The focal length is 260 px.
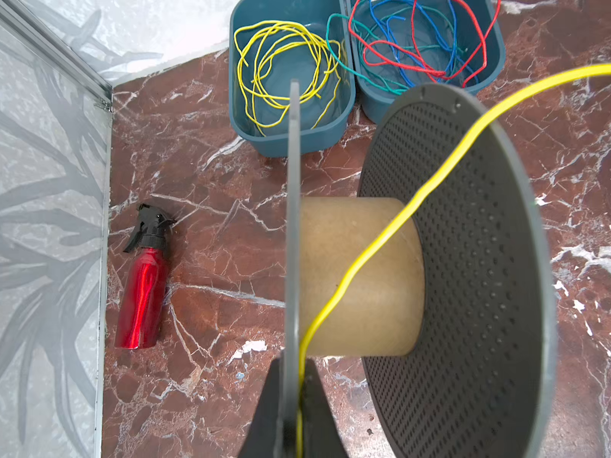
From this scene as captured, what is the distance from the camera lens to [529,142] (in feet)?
1.112

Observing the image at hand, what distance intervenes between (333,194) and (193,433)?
13.20 inches

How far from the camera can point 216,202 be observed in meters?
0.383

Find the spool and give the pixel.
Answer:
[362, 278]

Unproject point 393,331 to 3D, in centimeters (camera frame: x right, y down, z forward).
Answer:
(4.0, 4.4, 11.9)

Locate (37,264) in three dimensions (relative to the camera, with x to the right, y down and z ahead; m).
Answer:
(-0.382, 0.047, 0.349)

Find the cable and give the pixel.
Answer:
(441, 174)

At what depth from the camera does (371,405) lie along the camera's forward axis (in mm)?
295

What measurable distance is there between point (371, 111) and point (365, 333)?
0.982ft

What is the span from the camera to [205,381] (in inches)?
12.82

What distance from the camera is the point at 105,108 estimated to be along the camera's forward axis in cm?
50.9

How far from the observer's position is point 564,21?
1.216ft

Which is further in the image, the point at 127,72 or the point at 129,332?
the point at 127,72

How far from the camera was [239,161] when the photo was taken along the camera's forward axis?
0.394 meters

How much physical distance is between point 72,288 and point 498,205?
0.535 m

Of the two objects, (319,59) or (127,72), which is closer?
(319,59)

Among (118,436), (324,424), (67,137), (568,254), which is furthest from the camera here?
(67,137)

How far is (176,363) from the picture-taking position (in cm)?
33.6

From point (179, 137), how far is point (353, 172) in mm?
292
